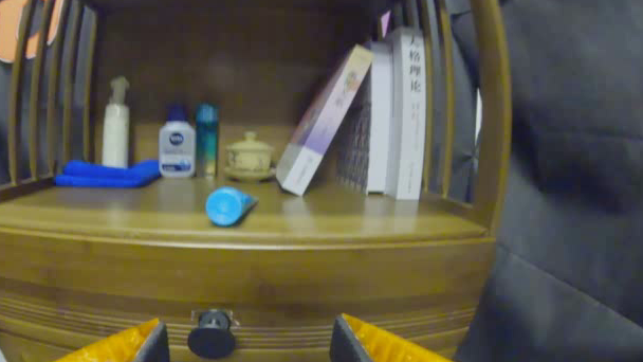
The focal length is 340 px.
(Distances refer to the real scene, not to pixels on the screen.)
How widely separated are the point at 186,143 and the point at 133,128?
4.69 inches

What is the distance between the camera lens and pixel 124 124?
498 mm

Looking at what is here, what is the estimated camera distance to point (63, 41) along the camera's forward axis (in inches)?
14.09

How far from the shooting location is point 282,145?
0.61 meters

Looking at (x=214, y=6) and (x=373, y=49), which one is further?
(x=214, y=6)

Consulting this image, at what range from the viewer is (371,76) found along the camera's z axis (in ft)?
1.50

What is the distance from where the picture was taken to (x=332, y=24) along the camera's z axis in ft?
1.96

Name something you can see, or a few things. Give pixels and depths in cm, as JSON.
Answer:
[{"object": "tabletop", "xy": [369, 222], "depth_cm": 33.1}, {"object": "drawer", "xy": [232, 302], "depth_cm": 25.8}, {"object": "small lidded cup", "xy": [250, 157], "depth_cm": 51.7}, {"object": "blue cylinder", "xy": [230, 204], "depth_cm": 28.3}, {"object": "folded blue cloth", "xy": [107, 174], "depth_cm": 41.2}, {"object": "teal bottle", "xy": [206, 138], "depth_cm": 55.4}]

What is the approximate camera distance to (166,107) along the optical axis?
548mm

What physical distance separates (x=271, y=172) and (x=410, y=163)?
22.3 centimetres

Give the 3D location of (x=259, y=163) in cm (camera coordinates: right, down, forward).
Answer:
(-9.6, -3.1, 52.6)

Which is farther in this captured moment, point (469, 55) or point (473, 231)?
point (469, 55)

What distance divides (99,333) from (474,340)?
3.090 ft

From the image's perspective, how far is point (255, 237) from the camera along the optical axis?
10.54 inches

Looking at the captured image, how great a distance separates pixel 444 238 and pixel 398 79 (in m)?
0.27

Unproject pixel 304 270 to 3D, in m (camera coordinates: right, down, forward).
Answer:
(-0.012, 0.083, 0.268)

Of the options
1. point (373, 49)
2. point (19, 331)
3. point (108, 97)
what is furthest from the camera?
point (108, 97)

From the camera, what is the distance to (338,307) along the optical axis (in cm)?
28.0
